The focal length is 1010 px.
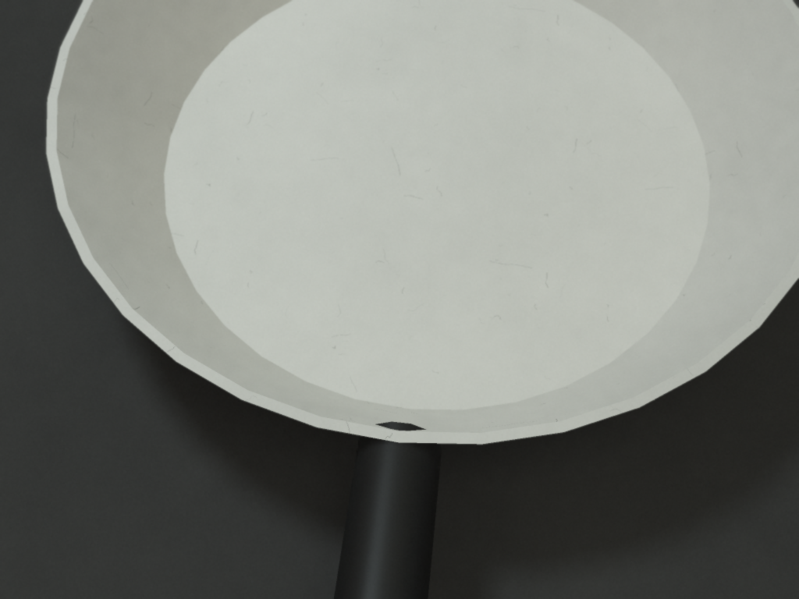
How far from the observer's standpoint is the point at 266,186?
1.119 ft

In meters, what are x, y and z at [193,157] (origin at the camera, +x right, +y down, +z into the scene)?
(-0.071, -0.049, 0.347)

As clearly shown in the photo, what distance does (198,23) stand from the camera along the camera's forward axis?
1.188ft

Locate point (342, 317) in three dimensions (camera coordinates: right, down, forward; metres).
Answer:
(-0.018, 0.006, 0.316)

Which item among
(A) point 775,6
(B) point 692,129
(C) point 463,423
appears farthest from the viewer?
(B) point 692,129

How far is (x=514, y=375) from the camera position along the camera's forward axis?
30.6 centimetres

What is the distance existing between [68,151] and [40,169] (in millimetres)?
54

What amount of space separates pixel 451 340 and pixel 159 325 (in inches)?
3.55

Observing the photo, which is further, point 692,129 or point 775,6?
point 692,129

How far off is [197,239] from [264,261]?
0.94 inches

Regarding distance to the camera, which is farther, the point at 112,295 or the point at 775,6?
the point at 775,6

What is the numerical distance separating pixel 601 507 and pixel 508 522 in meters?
0.028

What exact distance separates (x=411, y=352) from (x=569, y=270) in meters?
0.059

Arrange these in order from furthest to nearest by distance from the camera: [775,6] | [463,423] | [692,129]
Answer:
[692,129] > [775,6] > [463,423]

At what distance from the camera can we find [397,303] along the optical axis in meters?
0.319

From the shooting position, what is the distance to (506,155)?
34.8 cm

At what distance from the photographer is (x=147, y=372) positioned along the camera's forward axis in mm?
311

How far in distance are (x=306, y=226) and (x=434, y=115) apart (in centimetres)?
6.4

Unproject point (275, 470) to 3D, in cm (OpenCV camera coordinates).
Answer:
(-3.6, 5.0, 29.6)

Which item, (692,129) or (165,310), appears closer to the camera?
(165,310)

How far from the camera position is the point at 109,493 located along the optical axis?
29.2cm

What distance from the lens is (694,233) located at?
1.089 feet

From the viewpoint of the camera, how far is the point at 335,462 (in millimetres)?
297
